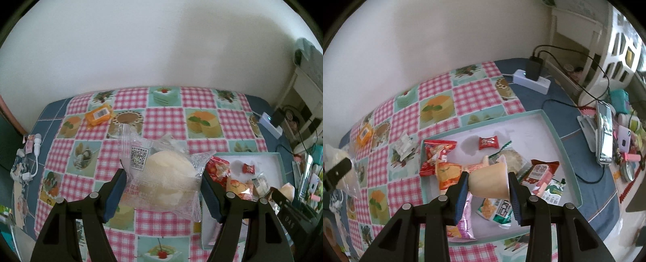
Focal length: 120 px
What's the depth to the spot at pixel column 167, row 138?
A: 232 mm B: 501 mm C: 341 mm
C
Is the bagged bun located at column 163, row 177 nearer than 40 mm to the camera or not?
A: No B: Yes
A
camera to the pink-check cake-print cloth located at column 165, row 119 distance pls
A: 207 mm B: 384 mm C: 111 mm
B
Which lies at a shorter distance from the camera: the spot at pixel column 79, row 108 or the spot at pixel column 230, row 143?
A: the spot at pixel column 79, row 108 B: the spot at pixel column 230, row 143
B
Is the spot at pixel column 170, row 220 more in the foreground than the spot at pixel column 115, row 74?
A: Yes B: No
A
How far does the camera sit from the spot at pixel column 140, row 123?
A: 634 mm B: 379 mm
B
